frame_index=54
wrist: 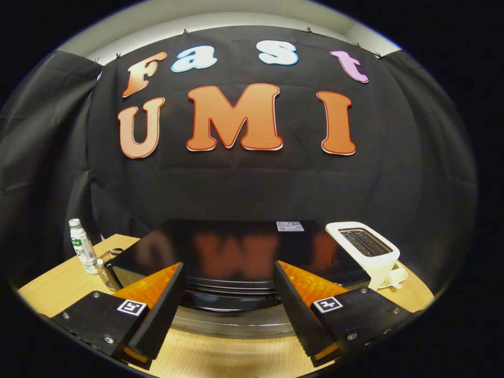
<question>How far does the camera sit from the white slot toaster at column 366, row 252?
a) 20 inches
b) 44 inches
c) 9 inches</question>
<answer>c</answer>
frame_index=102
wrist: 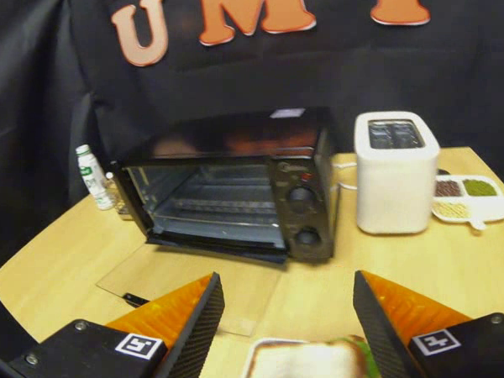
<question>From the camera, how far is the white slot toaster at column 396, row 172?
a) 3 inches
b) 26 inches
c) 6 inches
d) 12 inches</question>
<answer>d</answer>
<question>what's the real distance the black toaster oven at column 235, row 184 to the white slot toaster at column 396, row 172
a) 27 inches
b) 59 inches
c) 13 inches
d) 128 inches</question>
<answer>c</answer>
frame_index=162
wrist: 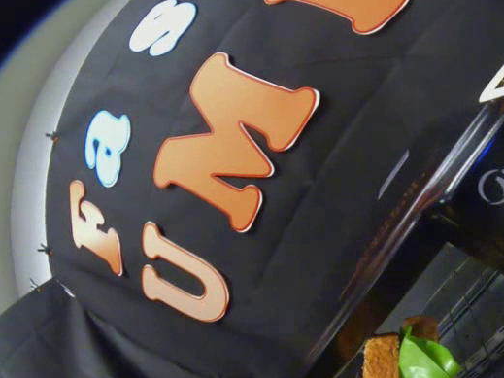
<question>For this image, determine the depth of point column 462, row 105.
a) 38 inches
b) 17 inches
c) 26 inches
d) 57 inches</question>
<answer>b</answer>
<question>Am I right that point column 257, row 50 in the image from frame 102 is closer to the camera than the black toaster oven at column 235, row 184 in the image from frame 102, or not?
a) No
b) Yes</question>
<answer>a</answer>
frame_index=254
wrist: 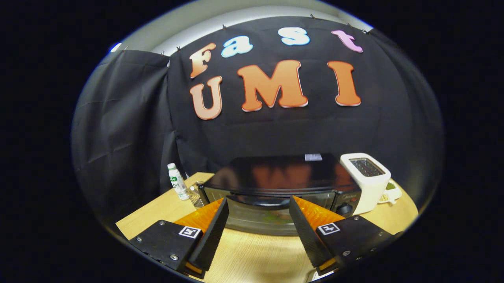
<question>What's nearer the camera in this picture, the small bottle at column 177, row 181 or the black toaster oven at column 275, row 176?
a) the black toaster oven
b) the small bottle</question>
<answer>a</answer>
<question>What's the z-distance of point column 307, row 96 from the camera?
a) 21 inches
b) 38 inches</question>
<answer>a</answer>
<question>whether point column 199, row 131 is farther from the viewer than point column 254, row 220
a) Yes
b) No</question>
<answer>a</answer>
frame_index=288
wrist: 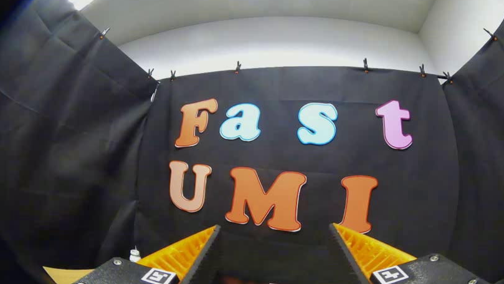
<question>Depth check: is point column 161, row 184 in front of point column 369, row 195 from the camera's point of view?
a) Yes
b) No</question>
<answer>b</answer>
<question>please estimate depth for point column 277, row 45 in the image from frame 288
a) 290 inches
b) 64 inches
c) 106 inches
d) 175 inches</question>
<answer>b</answer>
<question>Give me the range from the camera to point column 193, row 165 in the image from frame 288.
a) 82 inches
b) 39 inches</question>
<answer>b</answer>
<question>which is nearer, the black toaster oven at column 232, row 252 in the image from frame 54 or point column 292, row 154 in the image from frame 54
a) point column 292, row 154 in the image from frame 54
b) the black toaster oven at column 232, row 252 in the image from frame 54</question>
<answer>b</answer>
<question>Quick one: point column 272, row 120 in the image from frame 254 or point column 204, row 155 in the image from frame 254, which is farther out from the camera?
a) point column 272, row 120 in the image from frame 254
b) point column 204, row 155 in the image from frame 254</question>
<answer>b</answer>
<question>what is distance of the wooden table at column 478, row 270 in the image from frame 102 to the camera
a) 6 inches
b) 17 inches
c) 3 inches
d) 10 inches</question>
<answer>d</answer>
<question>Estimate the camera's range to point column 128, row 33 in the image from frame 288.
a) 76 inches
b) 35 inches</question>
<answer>a</answer>
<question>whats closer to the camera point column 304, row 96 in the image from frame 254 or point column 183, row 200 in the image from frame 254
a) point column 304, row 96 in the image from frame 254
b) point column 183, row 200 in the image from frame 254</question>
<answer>b</answer>
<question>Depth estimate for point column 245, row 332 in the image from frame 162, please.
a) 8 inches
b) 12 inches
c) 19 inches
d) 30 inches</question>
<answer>d</answer>
